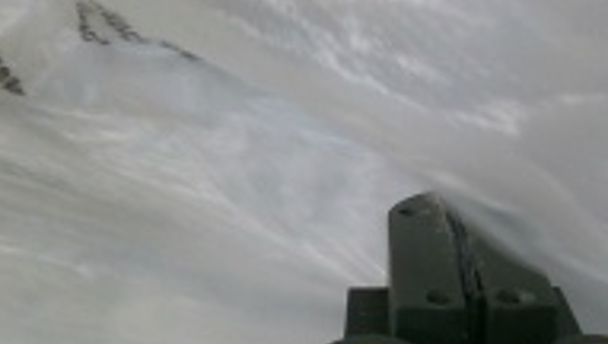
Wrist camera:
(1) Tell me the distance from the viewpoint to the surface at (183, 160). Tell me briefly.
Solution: About 0.122 metres from the camera.
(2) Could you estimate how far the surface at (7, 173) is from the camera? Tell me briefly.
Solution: Maybe 0.119 metres.
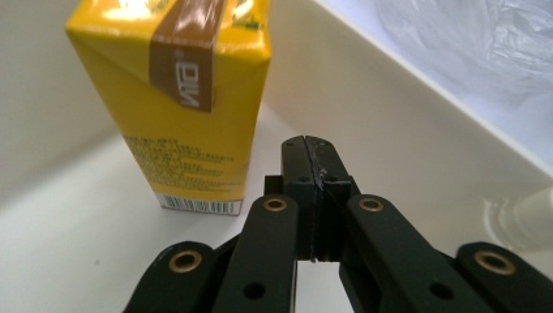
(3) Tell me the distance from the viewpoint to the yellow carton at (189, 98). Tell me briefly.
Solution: About 0.070 metres from the camera.
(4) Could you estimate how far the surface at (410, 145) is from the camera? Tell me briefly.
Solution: Maybe 0.129 metres.
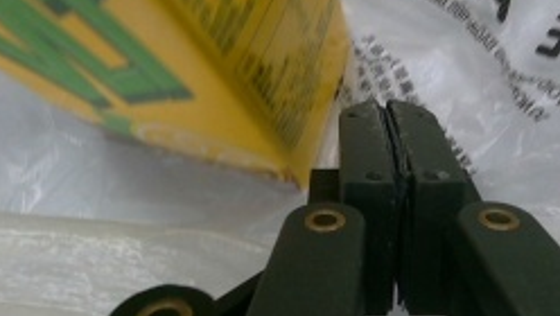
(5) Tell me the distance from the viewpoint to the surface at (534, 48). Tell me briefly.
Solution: About 0.114 metres from the camera.
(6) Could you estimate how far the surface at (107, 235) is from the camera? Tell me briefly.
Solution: Maybe 0.137 metres.
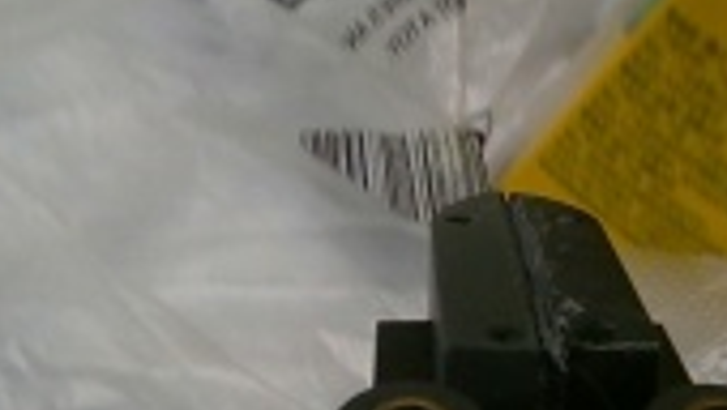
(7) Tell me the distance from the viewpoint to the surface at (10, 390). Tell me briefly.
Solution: About 0.114 metres from the camera.
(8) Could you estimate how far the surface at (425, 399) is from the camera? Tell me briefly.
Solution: Maybe 0.074 metres.
